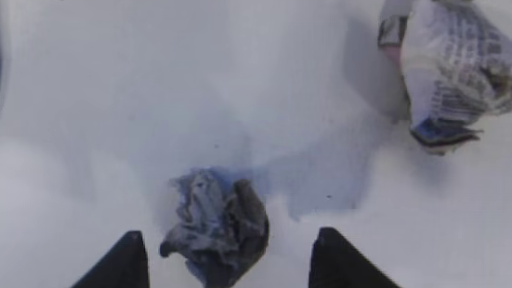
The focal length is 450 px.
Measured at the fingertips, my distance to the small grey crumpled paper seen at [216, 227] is 0.2 inches.
